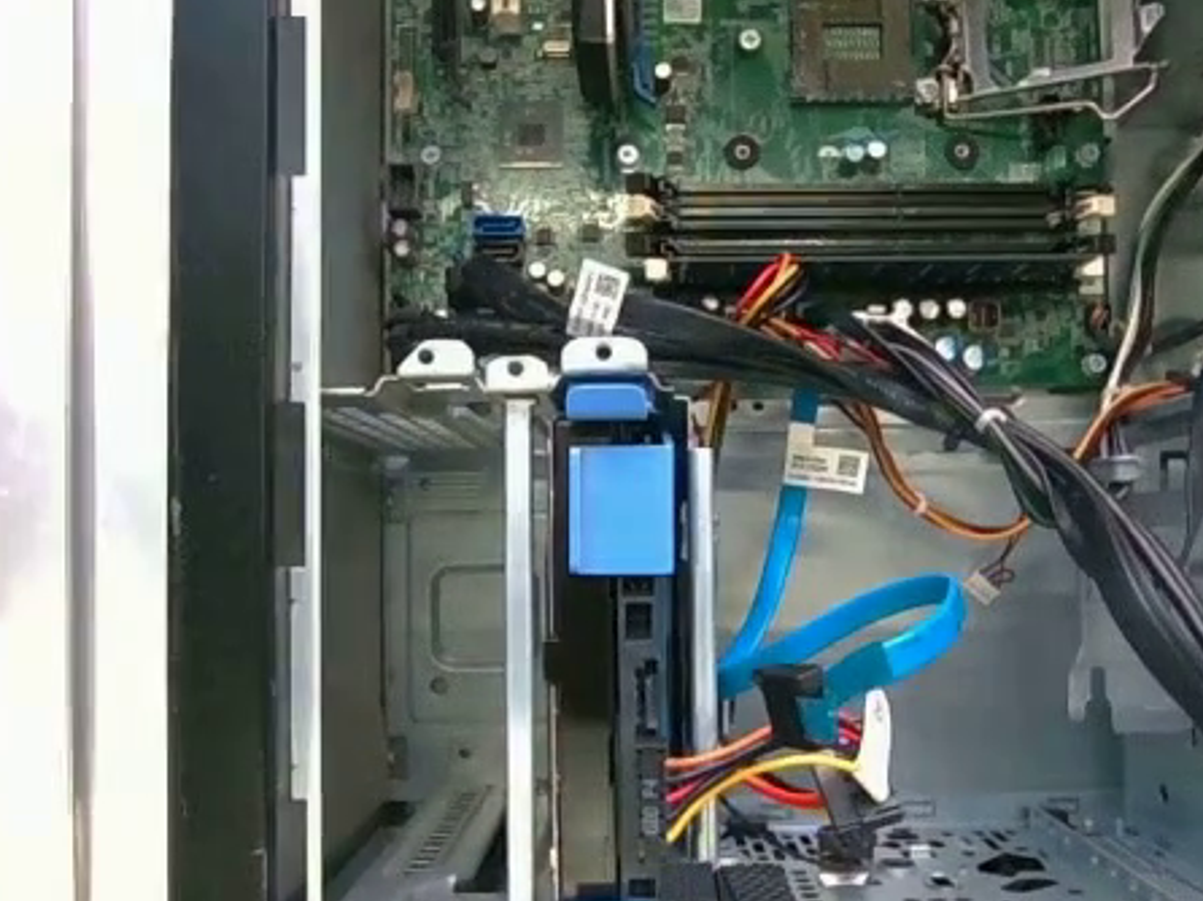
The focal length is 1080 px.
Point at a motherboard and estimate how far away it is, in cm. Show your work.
Position in the image: (683, 66)
Edges: (389, 117), (1101, 117)
Span in pixels = 1101 − 389 = 712 px
Physical span ≈ 24.2 cm
Distance from the camera = focal length × physical span / span in pixels = 1080 × 24.2 / 712 = 36.7 cm
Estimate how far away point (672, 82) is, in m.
0.365
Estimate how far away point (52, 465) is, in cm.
37.7
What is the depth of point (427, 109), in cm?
36.2
